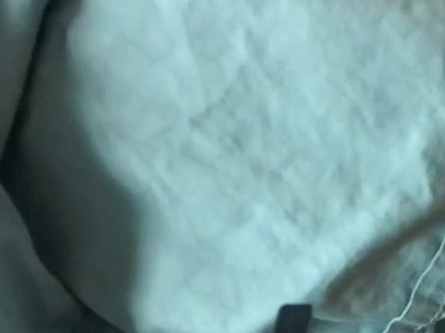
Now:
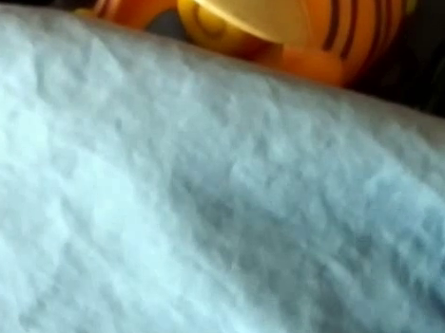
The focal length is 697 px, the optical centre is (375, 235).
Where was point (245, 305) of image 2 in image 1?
[372, 127]
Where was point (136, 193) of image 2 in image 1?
[307, 30]
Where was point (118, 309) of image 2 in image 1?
[273, 120]
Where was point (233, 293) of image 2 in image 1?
[365, 116]
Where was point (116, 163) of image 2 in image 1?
[297, 6]
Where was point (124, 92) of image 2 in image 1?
out of view
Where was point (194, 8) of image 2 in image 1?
out of view
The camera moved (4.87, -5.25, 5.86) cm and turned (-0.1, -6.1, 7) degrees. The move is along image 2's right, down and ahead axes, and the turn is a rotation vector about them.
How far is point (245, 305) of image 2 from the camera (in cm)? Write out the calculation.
In image 1: (372, 127)
Lens distortion: small
Without the rotation = (372, 127) rotated by (0.1, 6.1, -7) degrees = (433, 122)
Disparity in x = 433 - 245 = 188 px
Pixels from centre = 433 - 375 = 58 px
Depth = (focal length × move right - pixels from centre × move ahead) / disparity = (697 × 4.87 - 58 × 5.86) / 188 = (3394.39 - 339.88) / 188 = 3054.51 / 188 = 16.2 cm
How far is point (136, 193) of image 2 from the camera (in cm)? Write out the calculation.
In image 1: (307, 30)
Lens distortion: small
Without the rotation = (307, 30) rotated by (0.1, 6.1, -7) degrees = (357, 35)
Disparity in x = 357 - 136 = 221 px
Pixels from centre = 357 - 375 = -18 px
Depth = (focal length × move right - pixels from centre × move ahead) / disparity = (697 × 4.87 - (-18) × 5.86) / 221 = (3394.39 - (-105.48)) / 221 = 3499.87 / 221 = 15.8 cm
